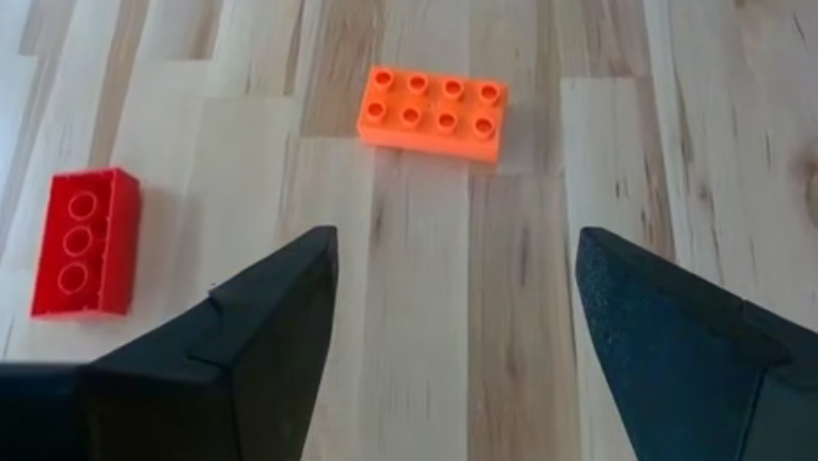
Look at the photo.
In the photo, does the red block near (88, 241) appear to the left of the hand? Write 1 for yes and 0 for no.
1

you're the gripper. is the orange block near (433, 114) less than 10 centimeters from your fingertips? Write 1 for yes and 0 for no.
0

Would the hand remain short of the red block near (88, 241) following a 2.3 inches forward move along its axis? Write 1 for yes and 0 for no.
1

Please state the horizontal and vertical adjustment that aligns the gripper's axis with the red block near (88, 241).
left: 15.7 centimeters, down: 6.6 centimeters

